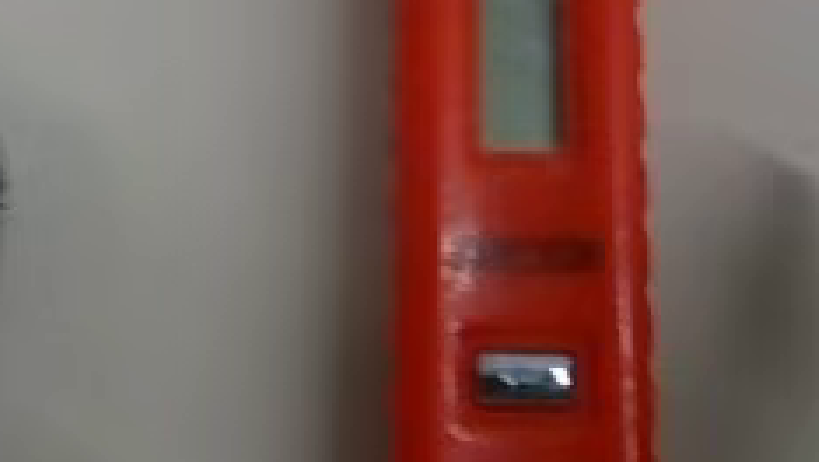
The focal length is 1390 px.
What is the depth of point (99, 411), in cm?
9.4
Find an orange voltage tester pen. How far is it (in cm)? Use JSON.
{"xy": [533, 82], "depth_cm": 9.5}
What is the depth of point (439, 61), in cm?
9.5
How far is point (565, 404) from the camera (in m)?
0.09
